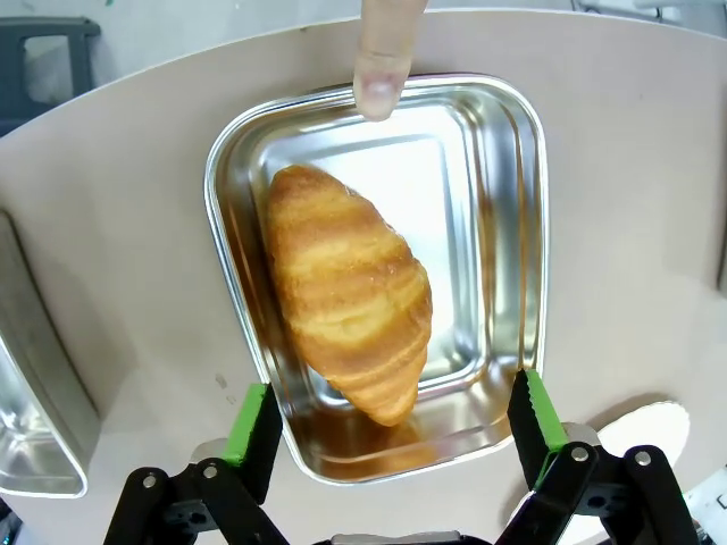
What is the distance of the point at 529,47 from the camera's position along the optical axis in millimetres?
177

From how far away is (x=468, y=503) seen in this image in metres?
0.31

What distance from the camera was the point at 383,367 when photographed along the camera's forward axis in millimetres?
181

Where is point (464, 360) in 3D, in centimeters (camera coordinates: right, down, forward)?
(6.1, 4.9, 24.1)

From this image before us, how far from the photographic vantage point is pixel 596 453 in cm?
8.7

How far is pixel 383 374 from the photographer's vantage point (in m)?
0.18

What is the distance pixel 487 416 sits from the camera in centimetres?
21.7

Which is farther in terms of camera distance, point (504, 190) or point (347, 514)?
point (347, 514)

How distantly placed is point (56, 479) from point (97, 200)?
0.18m

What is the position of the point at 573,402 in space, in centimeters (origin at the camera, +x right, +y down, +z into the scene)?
(16.1, 9.5, 27.9)

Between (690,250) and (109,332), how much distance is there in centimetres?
39.9

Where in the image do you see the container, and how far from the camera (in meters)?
(517, 204), 0.167 meters

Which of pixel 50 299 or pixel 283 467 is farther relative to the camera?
pixel 283 467

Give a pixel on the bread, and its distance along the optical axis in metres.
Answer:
(347, 290), 0.167 metres

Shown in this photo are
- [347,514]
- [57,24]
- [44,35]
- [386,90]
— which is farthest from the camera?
[57,24]

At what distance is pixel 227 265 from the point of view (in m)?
0.15

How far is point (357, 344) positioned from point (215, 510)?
0.10m

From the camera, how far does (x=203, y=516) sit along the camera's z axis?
9.1 cm

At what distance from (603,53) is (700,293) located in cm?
21.6
